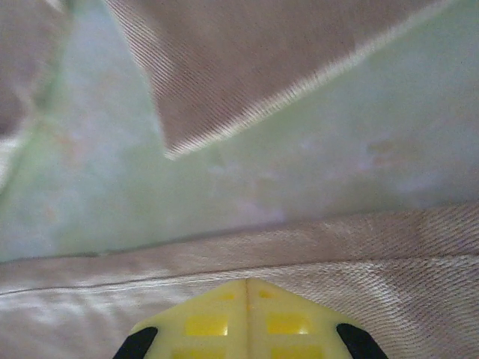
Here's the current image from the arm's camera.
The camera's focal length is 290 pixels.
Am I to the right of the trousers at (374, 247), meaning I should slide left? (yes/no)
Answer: no
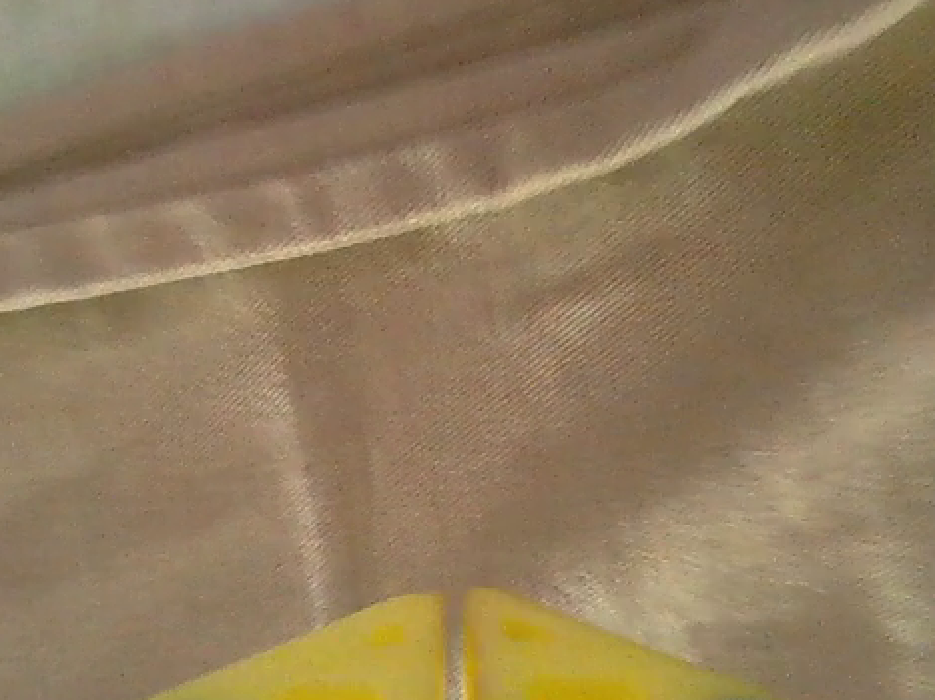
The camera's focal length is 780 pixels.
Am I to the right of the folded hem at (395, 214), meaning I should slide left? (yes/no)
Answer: yes
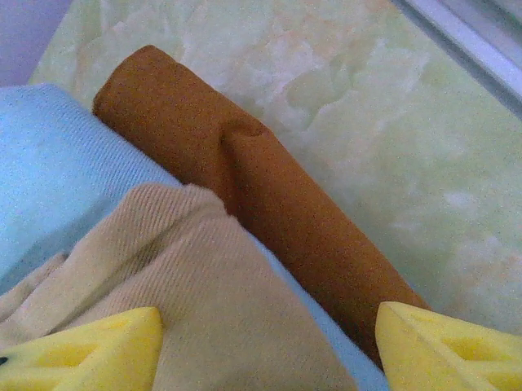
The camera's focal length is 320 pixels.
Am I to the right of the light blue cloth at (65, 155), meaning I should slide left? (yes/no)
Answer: yes
